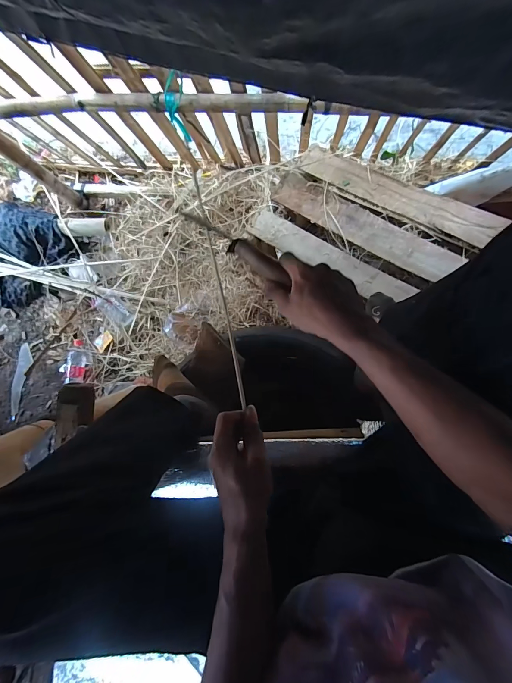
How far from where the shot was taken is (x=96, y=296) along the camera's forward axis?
1.19 meters

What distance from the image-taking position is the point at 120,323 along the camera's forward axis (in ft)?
3.86

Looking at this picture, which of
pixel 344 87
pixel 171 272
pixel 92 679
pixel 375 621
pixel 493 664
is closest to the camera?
pixel 493 664

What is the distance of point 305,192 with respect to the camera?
0.82 m

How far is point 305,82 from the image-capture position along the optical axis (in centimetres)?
52.1

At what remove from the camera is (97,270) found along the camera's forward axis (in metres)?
1.20

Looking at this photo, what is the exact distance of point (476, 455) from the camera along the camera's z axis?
0.28 meters

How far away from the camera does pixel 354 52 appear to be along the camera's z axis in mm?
396

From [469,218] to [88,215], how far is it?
1.26 m

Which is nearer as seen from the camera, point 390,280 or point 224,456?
point 224,456

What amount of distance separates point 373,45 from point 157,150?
2.907 feet

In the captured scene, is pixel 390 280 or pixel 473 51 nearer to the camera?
pixel 473 51

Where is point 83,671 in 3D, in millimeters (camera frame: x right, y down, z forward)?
(-308, 590, 581)

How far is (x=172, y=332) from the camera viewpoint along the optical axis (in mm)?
1038

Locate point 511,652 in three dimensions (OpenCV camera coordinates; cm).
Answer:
(15.7, 19.2, 20.0)

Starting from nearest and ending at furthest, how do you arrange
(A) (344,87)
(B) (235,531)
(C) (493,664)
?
(C) (493,664)
(B) (235,531)
(A) (344,87)

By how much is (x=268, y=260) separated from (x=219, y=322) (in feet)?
2.04

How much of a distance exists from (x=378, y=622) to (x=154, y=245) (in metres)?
1.14

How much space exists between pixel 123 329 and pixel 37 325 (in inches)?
14.93

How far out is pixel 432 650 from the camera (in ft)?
0.69

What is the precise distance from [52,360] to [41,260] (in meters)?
0.37

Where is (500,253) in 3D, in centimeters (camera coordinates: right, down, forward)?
(22.8, -8.2, 30.3)

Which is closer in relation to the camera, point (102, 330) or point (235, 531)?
point (235, 531)
